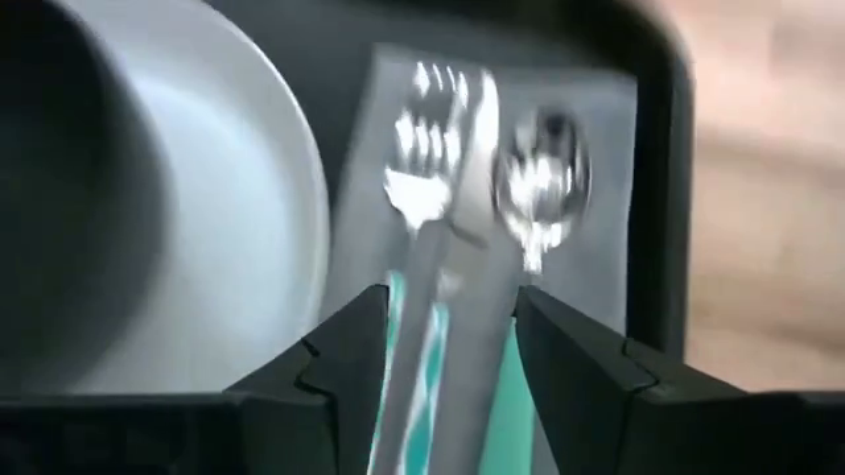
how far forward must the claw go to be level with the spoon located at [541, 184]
3.1 inches
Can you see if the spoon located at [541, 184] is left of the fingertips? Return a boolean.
false
